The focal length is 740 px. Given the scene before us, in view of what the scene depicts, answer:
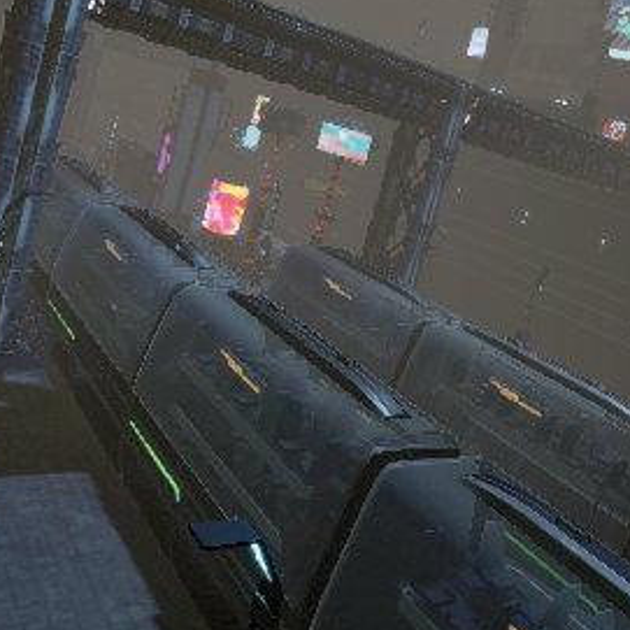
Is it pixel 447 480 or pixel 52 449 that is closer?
pixel 447 480

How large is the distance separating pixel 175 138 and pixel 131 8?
1050 inches

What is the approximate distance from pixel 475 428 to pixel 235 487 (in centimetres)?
903

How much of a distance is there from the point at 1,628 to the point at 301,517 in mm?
5269

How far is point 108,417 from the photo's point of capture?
19.6 meters

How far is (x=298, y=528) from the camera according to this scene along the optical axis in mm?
15453

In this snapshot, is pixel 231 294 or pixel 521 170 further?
pixel 521 170

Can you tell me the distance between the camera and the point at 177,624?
47.6 feet

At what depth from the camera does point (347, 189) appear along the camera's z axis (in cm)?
5566

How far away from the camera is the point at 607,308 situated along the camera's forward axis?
3511 cm

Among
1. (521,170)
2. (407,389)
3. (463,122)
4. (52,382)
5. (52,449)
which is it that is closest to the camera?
(52,449)

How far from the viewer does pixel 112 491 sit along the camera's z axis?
19.7 metres

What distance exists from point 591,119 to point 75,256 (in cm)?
2830

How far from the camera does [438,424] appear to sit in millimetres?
19554

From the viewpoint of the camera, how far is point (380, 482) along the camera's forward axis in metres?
10.9

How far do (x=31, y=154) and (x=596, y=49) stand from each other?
4098 cm

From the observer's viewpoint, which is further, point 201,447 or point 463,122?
point 463,122

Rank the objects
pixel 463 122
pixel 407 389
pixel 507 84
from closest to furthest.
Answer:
pixel 407 389 → pixel 463 122 → pixel 507 84

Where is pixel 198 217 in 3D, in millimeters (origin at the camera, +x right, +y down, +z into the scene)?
(-7905, -7410, 56272)

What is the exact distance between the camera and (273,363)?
16.6 metres

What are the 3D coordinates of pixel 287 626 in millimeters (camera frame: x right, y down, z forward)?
(-271, 4629, 12025)

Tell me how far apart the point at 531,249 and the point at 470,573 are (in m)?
30.7

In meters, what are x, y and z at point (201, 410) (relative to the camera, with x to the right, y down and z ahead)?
(-2.51, 2.17, 18.99)
